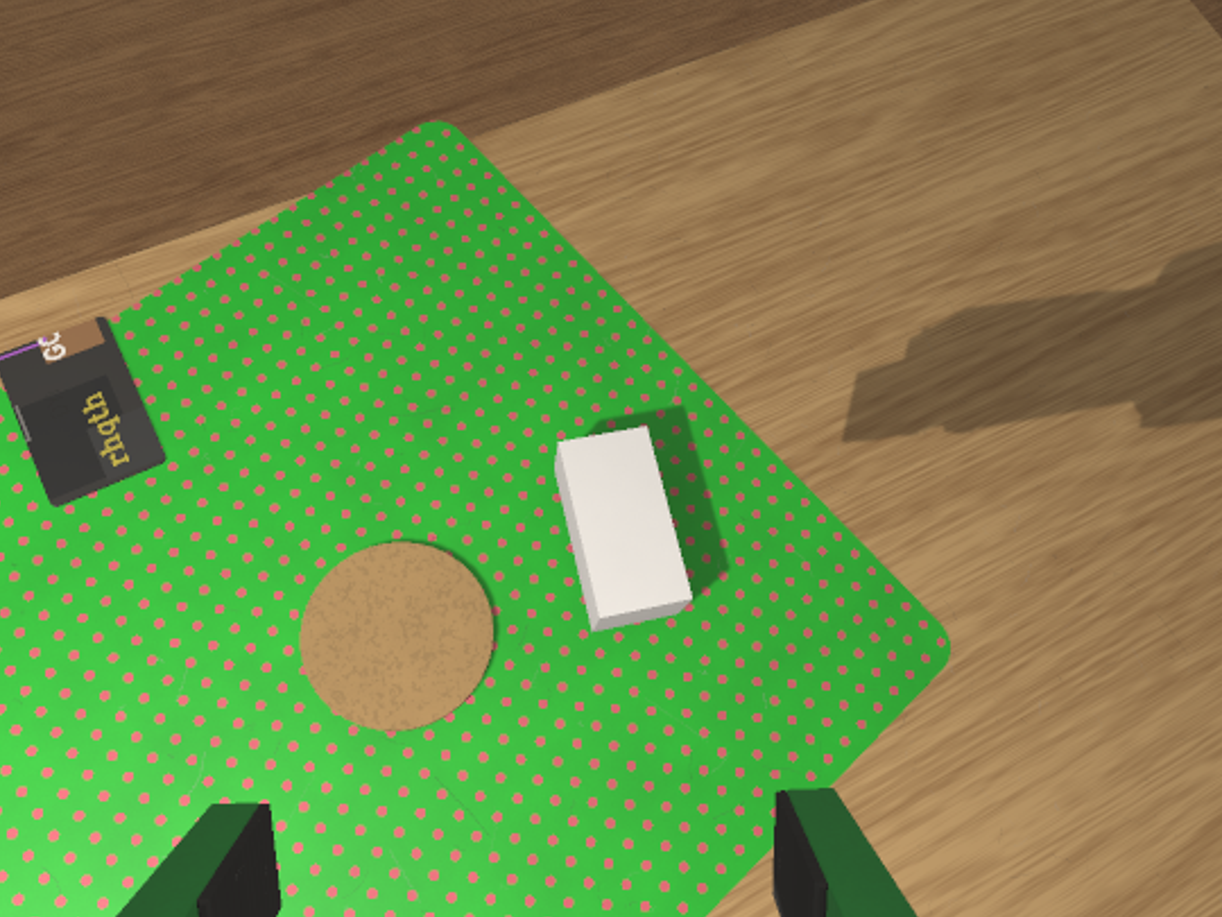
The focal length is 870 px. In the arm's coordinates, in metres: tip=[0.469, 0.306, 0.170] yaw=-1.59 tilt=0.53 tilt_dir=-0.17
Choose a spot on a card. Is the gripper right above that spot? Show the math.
Card: pixel (78, 410)
Spot straight below the gripper: (512, 814)
Offset right in the image ≈ -0.206 m
Offset up in the image ≈ 0.188 m
Image right, in the arm's axes = (cos(yaw), sin(yaw)) = (cos(-1.59), sin(-1.59)) = (-0.019, -1.000)
Image up, in the arm's axes = (-sin(yaw), cos(yaw)) = (1.000, -0.019)
Move = offset right * image right + offset up * image up = -0.206 * (-0.019, -1.000) + 0.188 * (1.000, -0.019) = (0.192, 0.202) m
New position = tip + move = (0.469, 0.306) + (0.192, 0.202) = (0.661, 0.508) m
Distance to move = sqrt(0.192^2 + 0.202^2) = 0.279 m
Lined up (within 0.02 m)? 0.279 >= 0.02, so no
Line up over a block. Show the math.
Block: pixel (621, 528)
Spot straight below the gripper: (512, 814)
Offset right in the image ≈ 0.049 m
Offset up in the image ≈ 0.121 m
Image right, in the arm's axes = (cos(yaw), sin(yaw)) = (cos(-1.59), sin(-1.59)) = (-0.019, -1.000)
Image up, in the arm's axes = (-sin(yaw), cos(yaw)) = (1.000, -0.019)
Move = offset right * image right + offset up * image up = 0.049 * (-0.019, -1.000) + 0.121 * (1.000, -0.019) = (0.120, -0.051) m
New position = tip + move = (0.469, 0.306) + (0.120, -0.051) = (0.589, 0.255) m
Distance to move = sqrt(0.120^2 + (-0.051)^2) = 0.130 m
Already lined up (within 0.02 m)? 0.130 >= 0.02, so no
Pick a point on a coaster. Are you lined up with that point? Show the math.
Coaster: pixel (397, 637)
Spot straight below the gripper: (512, 814)
Offset right in the image ≈ -0.052 m
Offset up in the image ≈ 0.078 m
Image right, in the arm's axes = (cos(yaw), sin(yaw)) = (cos(-1.59), sin(-1.59)) = (-0.019, -1.000)
Image up, in the arm's axes = (-sin(yaw), cos(yaw)) = (1.000, -0.019)
Move = offset right * image right + offset up * image up = -0.052 * (-0.019, -1.000) + 0.078 * (1.000, -0.019) = (0.079, 0.051) m
New position = tip + move = (0.469, 0.306) + (0.079, 0.051) = (0.548, 0.357) m
Distance to move = sqrt(0.079^2 + 0.051^2) = 0.094 m
Lined up (within 0.02 m)? 0.094 >= 0.02, so no
